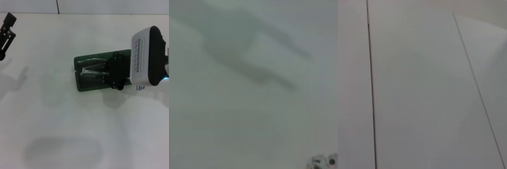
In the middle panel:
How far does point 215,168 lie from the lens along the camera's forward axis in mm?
287

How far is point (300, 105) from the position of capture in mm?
378

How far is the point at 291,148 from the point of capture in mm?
335

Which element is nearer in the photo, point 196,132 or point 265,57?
point 196,132

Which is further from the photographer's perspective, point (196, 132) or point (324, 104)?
point (324, 104)

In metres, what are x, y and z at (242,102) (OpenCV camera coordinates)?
(-0.009, 0.014, 0.346)

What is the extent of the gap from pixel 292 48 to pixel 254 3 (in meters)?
0.071

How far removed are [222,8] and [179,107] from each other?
0.154 meters

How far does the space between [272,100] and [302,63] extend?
2.99 inches

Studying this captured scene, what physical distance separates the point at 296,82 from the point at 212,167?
143mm

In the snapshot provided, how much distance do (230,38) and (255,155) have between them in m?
0.132

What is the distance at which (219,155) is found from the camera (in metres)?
0.296

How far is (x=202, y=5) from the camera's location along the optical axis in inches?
16.50

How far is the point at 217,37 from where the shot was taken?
1.291ft

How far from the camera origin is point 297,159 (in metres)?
0.330

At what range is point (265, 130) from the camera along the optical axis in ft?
1.098

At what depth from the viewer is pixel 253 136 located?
324 millimetres

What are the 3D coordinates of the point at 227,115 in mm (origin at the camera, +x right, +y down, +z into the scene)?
(-20, 23, 328)

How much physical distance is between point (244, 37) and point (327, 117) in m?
0.108

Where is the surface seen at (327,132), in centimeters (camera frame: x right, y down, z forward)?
(6.1, 4.0, 36.8)
